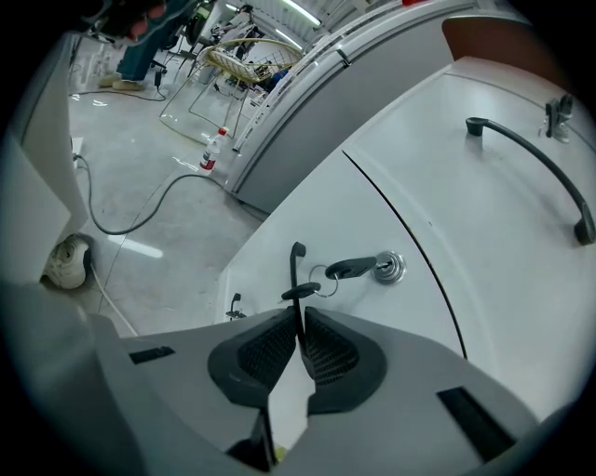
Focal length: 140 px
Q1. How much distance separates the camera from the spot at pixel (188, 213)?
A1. 42.2 centimeters

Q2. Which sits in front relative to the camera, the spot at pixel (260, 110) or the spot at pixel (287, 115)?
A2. The spot at pixel (287, 115)

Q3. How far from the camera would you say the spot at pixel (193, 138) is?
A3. 59.9 centimeters

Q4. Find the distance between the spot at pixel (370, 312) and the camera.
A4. 7.9 centimeters

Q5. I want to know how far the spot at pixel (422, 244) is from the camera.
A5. 6.9 centimeters

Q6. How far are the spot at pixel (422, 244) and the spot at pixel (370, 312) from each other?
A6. 5.4 centimeters

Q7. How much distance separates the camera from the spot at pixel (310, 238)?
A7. 14.6 centimeters

